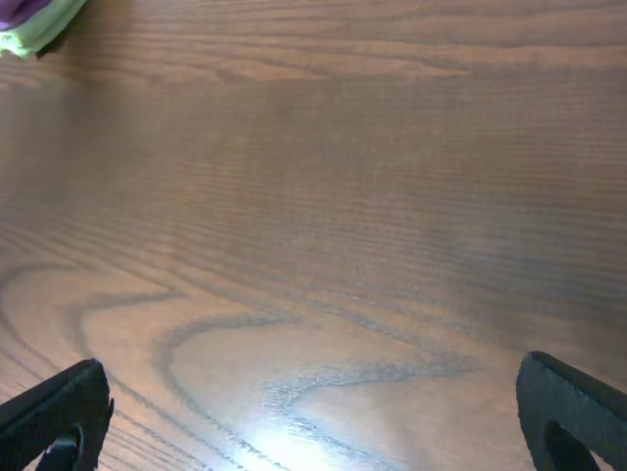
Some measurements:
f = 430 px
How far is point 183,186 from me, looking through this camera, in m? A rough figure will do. Roughly 0.33 meters from the viewpoint.
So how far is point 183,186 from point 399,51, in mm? The distance is about 191 millimeters.
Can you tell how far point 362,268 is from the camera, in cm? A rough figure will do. 26 centimeters.
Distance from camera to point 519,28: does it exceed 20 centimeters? yep
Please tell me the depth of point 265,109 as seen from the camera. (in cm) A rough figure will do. I'd say 33 centimeters.
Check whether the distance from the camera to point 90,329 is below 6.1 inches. nope
